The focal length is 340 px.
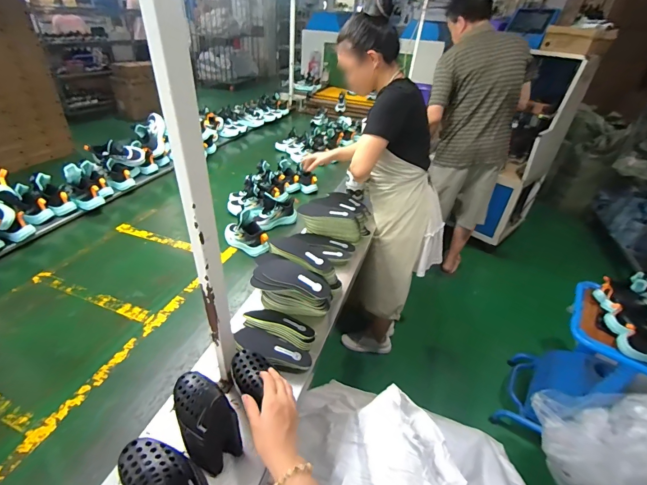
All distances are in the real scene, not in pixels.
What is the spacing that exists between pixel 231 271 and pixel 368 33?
832mm

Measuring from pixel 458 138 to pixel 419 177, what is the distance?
28.56 inches

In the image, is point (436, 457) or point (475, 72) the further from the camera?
point (475, 72)

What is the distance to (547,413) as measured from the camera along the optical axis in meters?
1.003

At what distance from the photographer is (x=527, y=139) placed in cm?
226.2

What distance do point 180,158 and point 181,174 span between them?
2.0 centimetres

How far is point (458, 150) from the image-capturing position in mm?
1799

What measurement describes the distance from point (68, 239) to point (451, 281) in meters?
1.974

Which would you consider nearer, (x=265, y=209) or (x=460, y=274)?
(x=265, y=209)

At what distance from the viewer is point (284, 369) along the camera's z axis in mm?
688

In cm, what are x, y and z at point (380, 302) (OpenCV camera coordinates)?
(21.7, 23.2, 129.5)

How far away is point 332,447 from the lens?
2.483ft

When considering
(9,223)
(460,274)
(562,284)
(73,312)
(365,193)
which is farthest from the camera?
(460,274)

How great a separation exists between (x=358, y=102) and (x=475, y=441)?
2361mm

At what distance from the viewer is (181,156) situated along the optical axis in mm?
400

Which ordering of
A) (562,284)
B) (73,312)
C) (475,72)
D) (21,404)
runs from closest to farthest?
(21,404), (73,312), (475,72), (562,284)

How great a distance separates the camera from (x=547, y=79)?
6.502 ft

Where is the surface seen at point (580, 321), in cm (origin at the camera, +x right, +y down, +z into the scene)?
(83.6, 26.0, 111.5)

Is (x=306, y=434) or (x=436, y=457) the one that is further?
(x=306, y=434)

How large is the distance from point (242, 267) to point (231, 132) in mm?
1212

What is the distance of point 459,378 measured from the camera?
4.753 feet

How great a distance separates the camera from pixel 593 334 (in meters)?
1.079

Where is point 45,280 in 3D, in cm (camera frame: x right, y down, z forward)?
(-77.1, 10.6, 89.8)
